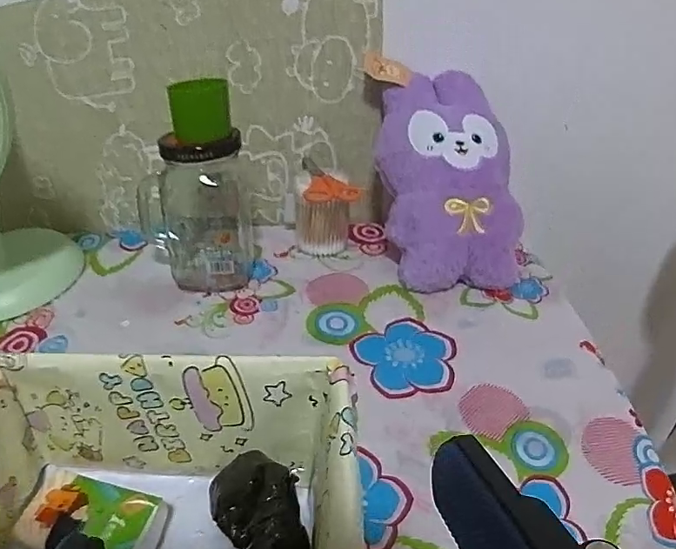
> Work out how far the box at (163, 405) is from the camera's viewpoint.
About 26.1 cm.
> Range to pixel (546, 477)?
About 31.4 cm.
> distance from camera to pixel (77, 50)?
About 48.2 cm.
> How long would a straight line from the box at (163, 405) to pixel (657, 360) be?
About 84.6 cm.
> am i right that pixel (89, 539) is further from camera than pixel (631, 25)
No.
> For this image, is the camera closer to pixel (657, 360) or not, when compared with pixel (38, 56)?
No.
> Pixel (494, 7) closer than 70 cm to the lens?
Yes.
